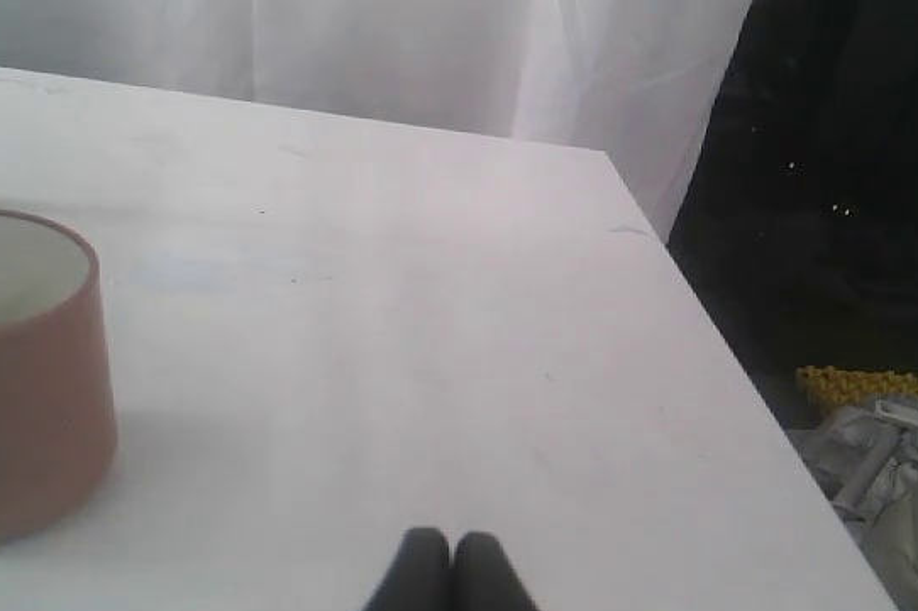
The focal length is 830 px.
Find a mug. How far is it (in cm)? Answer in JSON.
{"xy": [0, 378], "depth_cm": 25.7}
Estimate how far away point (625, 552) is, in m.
0.337
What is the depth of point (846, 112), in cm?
182.1
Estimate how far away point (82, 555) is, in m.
0.295
